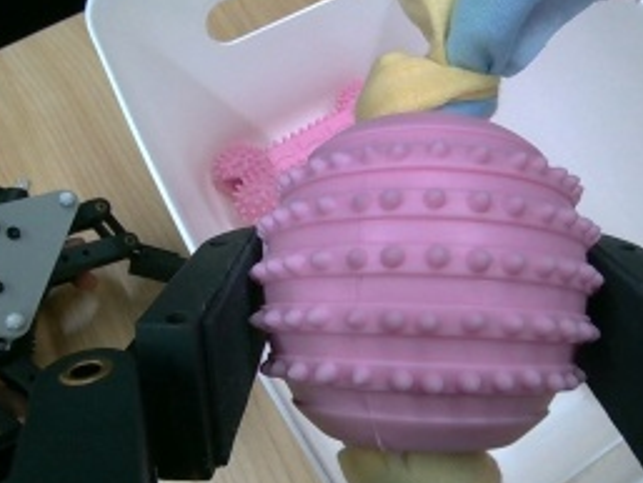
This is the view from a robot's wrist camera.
**What depth does the camera see the spot at pixel (429, 98) at?
Options: 5.6 cm | 8.9 cm**
8.9 cm

**For this image, is the spot at pixel (494, 18) less than 20 cm away from the camera?
Options: Yes | No**
Yes

**how far away is the spot at pixel (486, 414) from the camera in this shot
Options: 14.5 cm | 29.6 cm | 7.1 cm | 3.5 cm**
7.1 cm

**Can you tell me whether the spot at pixel (213, 86) or the spot at pixel (384, 399) is closer to the camera?
Options: the spot at pixel (384, 399) | the spot at pixel (213, 86)**
the spot at pixel (384, 399)

**How far away does the spot at pixel (509, 116) sit from the point where this was shot?
Options: 29.4 cm | 50.5 cm**
29.4 cm

**Need depth of the spot at pixel (303, 306) from the camera.
Options: 7.7 cm | 12.5 cm**
7.7 cm

**Work out how far the spot at pixel (429, 98) is from the spot at pixel (384, 399).
Options: 4.9 cm | 2.1 cm | 3.2 cm**
4.9 cm

